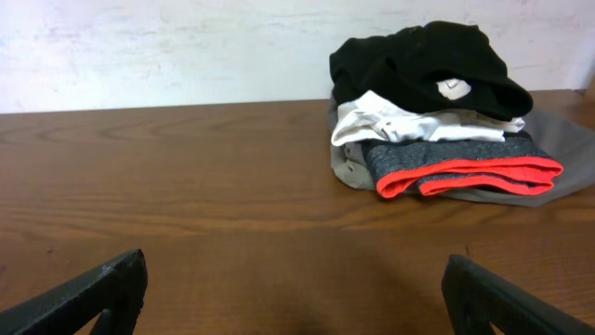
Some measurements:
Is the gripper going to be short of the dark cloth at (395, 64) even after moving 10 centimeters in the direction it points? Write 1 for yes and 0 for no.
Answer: 1
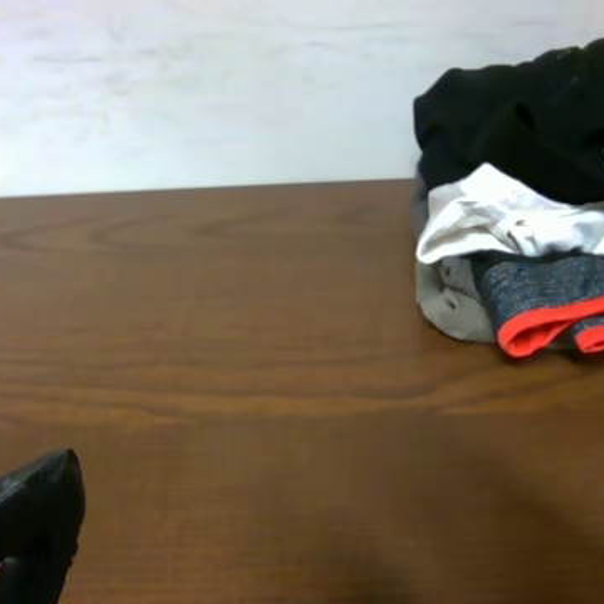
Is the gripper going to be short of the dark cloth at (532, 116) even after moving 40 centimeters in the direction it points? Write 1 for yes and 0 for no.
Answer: 0
